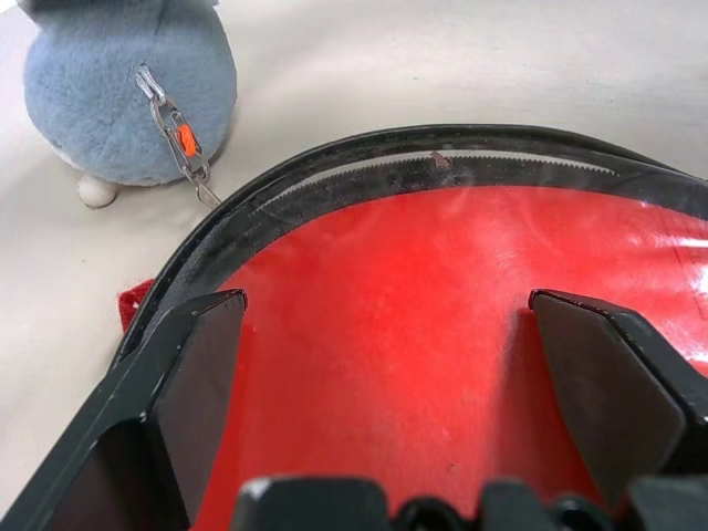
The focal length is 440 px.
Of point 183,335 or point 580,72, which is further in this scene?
point 580,72

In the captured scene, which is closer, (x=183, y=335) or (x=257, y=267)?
(x=183, y=335)

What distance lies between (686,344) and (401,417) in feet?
0.25

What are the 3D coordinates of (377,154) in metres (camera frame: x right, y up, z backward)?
(0.008, 0.038, -0.145)

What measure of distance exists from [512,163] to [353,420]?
0.10 meters

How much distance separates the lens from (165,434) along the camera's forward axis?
6.1 cm

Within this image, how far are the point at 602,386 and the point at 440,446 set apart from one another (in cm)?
3.5

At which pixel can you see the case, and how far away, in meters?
(443, 320), 0.108 meters

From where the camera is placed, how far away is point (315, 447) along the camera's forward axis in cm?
9.4

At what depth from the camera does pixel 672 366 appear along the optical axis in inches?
2.53

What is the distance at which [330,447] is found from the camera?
9.4 centimetres

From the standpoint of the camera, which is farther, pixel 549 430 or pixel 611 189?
pixel 611 189

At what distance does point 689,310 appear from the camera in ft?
0.36

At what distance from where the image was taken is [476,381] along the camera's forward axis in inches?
3.89

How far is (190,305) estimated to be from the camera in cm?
8.4

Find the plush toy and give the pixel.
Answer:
(123, 89)

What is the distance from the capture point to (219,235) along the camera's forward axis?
0.421 ft

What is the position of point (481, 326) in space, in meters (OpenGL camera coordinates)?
(0.031, -0.014, -0.106)

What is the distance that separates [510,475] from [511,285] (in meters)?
0.05
